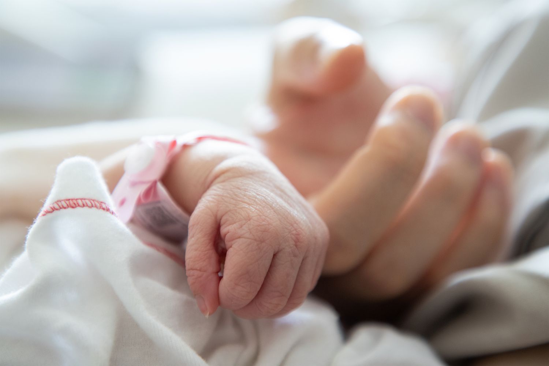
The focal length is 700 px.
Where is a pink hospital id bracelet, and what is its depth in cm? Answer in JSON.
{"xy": [149, 186], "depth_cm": 23.6}
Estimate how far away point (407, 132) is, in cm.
27.0
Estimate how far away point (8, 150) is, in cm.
28.5
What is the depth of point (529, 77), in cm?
33.5
